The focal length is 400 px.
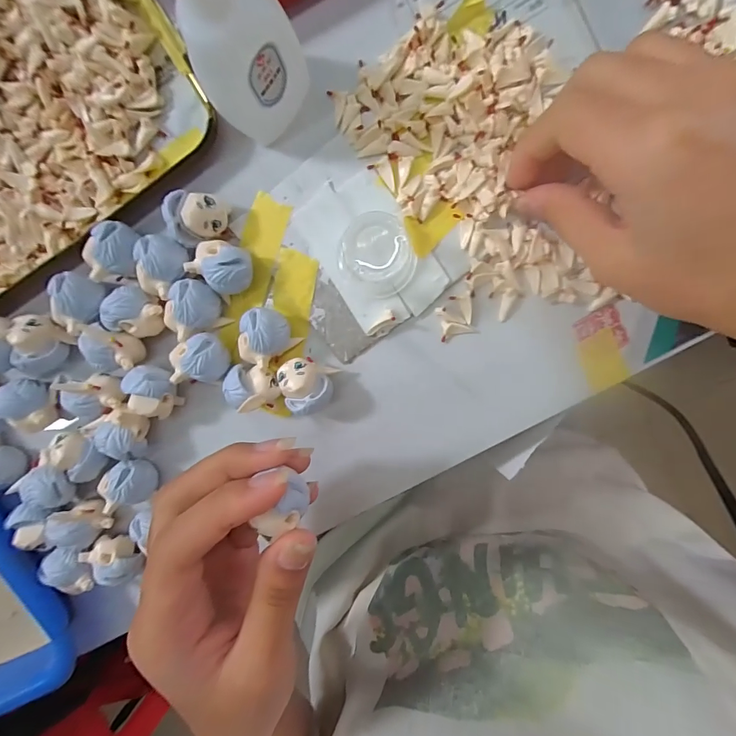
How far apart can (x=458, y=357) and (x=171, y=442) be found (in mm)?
160

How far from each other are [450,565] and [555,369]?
0.495ft

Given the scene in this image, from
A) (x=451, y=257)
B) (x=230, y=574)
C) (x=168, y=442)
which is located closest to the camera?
(x=230, y=574)

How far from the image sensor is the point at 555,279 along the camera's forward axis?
0.620 feet

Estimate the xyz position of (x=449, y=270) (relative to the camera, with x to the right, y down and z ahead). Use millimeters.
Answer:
(40, -47, 193)

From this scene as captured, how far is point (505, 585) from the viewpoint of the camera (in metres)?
0.23

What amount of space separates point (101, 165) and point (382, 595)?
0.991 ft

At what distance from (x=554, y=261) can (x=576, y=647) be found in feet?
0.60

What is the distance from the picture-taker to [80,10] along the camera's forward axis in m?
0.18

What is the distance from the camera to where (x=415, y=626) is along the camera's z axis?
0.26 metres

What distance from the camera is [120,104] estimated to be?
0.600 ft

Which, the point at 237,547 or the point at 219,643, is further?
the point at 237,547

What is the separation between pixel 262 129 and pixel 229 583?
0.658ft

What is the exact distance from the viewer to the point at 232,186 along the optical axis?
19.3cm

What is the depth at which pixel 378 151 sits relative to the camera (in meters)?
0.18

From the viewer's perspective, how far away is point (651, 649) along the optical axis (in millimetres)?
172

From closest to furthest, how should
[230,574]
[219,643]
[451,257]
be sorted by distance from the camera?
[219,643], [230,574], [451,257]

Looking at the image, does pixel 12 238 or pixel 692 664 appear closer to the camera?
pixel 692 664

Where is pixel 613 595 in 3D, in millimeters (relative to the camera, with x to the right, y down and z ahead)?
(126, 117, 204)

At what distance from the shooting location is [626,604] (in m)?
0.20

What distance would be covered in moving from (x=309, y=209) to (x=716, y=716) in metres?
0.26

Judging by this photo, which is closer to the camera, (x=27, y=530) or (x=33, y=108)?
(x=33, y=108)

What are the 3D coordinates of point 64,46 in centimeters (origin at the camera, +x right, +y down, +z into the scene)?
(-13.7, -14.5, 18.0)
